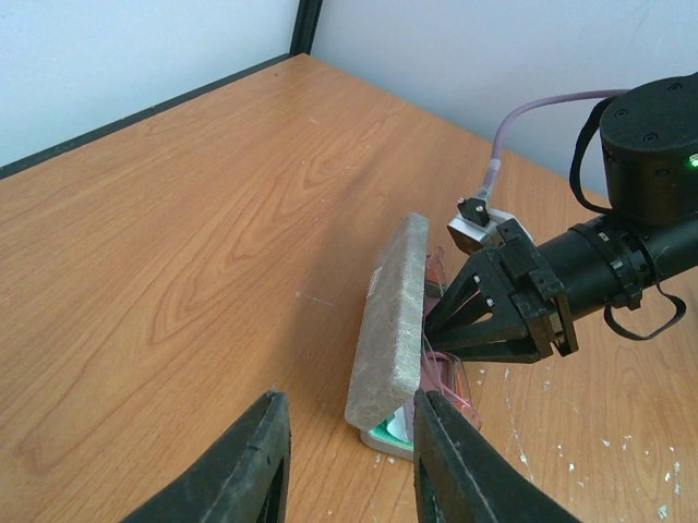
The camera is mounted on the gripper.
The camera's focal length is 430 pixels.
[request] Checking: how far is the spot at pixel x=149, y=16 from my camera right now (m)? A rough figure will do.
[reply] approximately 0.45m
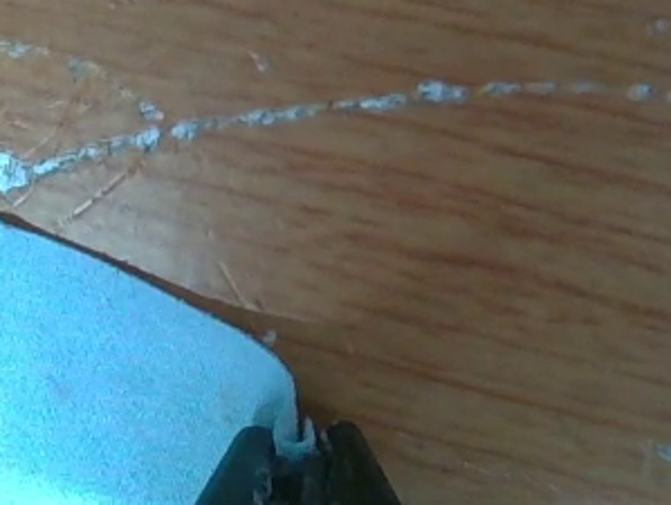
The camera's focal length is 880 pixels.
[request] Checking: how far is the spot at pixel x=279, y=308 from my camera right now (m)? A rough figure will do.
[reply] approximately 0.09m
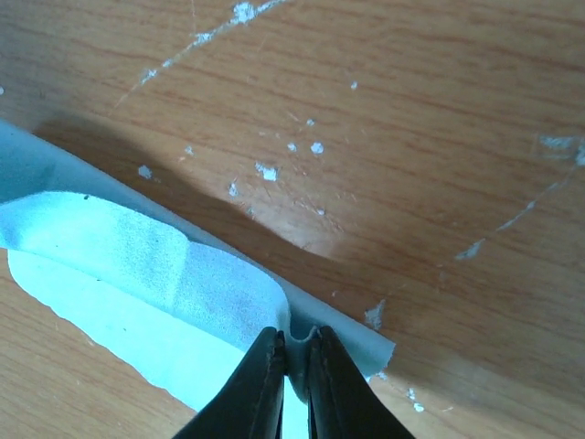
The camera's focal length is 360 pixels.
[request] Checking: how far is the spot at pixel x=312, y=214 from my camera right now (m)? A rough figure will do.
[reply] approximately 0.10m
